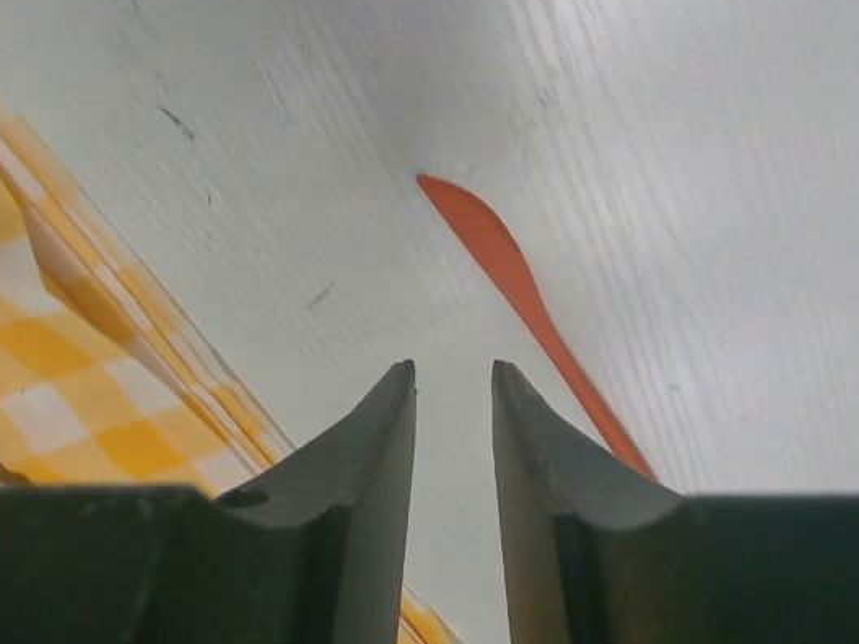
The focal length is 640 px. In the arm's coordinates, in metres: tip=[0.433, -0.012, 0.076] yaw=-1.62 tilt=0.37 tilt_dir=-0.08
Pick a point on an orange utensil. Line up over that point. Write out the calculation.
Orange utensil: pixel (472, 218)
Going straight down, the gripper lands at: (451, 258)
Offset right in the image ≈ 0.006 m
Offset up in the image ≈ 0.013 m
Image right, in the arm's axes = (cos(yaw), sin(yaw)) = (cos(-1.62), sin(-1.62)) = (-0.049, -0.999)
Image up, in the arm's axes = (-sin(yaw), cos(yaw)) = (0.999, -0.049)
Move = offset right × image right + offset up × image up = 0.006 × (-0.049, -0.999) + 0.013 × (0.999, -0.049) = (0.013, -0.007) m
Target = tip + move = (0.433, -0.012) + (0.013, -0.007) = (0.446, -0.019) m
Distance to move = √(0.013² + (-0.007)²) = 0.015 m
Lined up before moving (within 0.02 m)? 0.015 < 0.02, so yes
